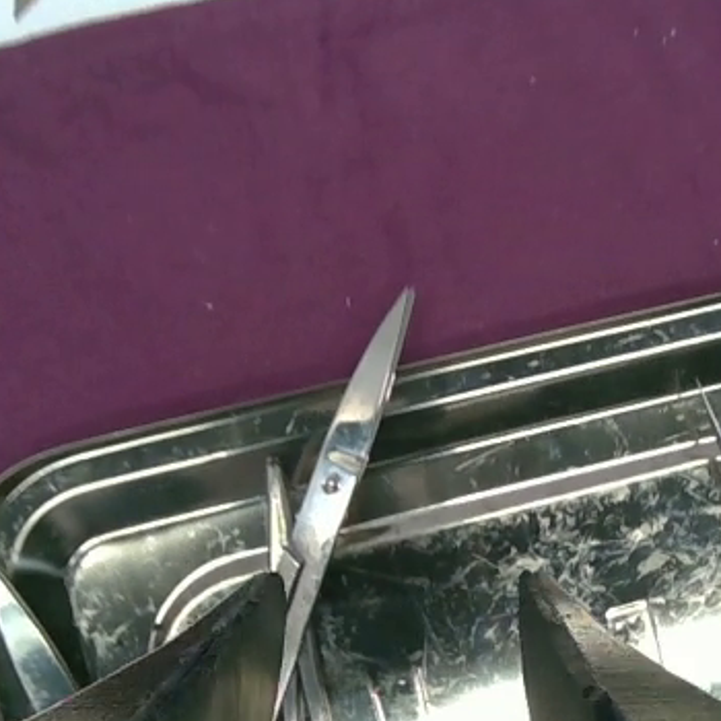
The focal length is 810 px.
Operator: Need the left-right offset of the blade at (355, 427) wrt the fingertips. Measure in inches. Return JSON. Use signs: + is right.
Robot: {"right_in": -0.5}
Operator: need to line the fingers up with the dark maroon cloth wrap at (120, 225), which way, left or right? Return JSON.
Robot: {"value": "left"}
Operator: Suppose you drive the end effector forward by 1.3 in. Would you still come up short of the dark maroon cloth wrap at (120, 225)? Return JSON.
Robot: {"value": true}
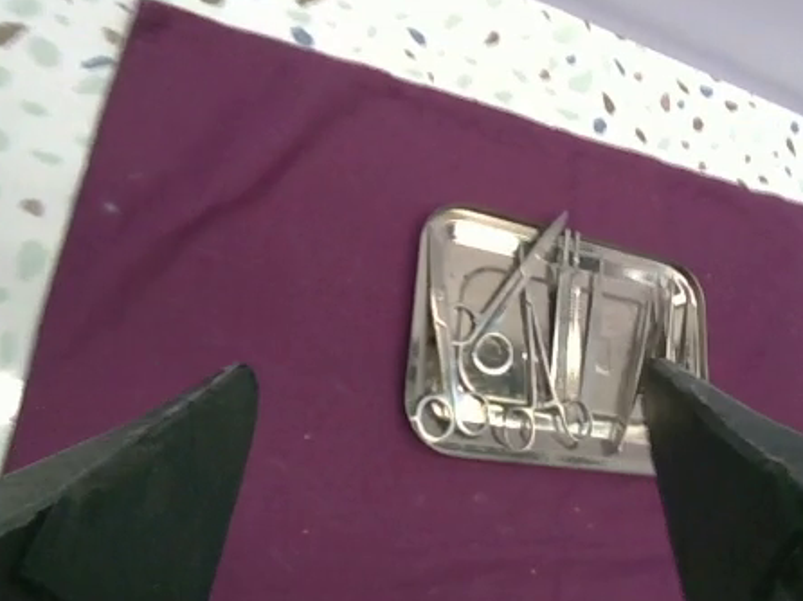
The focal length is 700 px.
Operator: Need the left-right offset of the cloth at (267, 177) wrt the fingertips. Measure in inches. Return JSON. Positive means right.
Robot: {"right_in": -4.9}
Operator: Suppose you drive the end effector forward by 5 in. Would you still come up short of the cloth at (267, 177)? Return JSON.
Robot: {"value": true}
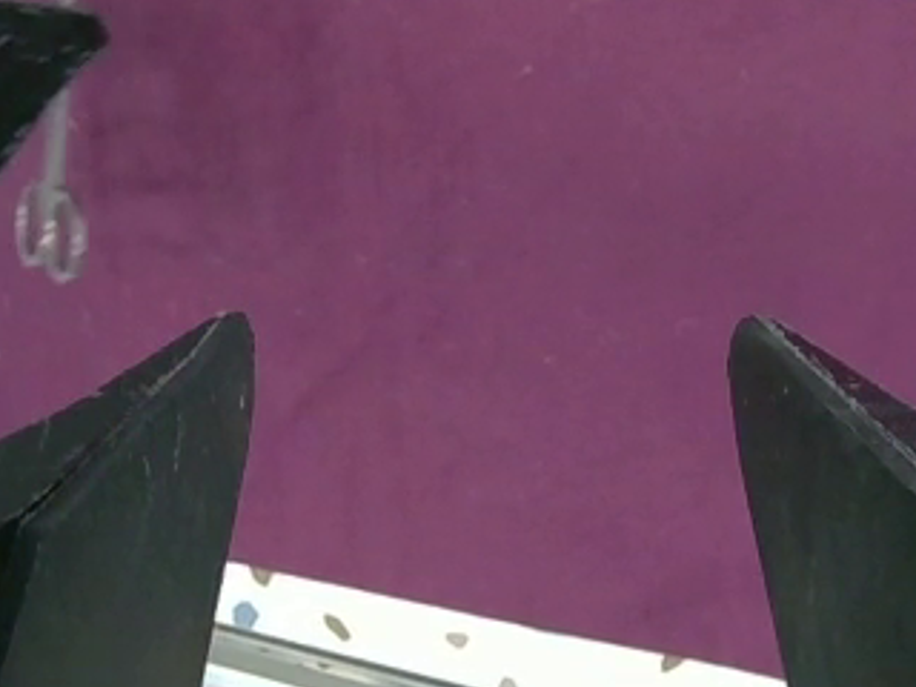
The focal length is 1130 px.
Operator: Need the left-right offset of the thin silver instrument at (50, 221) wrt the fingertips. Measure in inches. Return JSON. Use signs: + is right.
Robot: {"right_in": -6.7}
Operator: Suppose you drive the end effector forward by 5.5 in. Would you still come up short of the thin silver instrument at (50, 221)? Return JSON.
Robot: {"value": true}
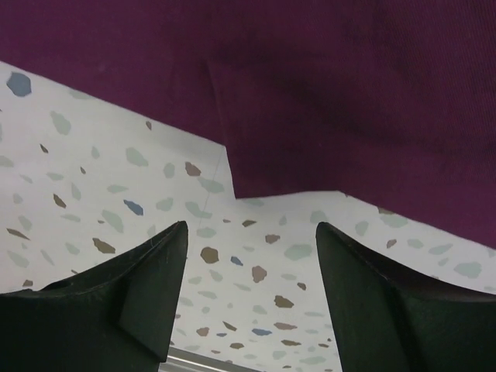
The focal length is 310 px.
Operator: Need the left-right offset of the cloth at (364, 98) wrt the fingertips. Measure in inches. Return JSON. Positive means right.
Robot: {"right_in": 2.1}
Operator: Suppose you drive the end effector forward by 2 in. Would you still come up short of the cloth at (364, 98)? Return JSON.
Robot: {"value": false}
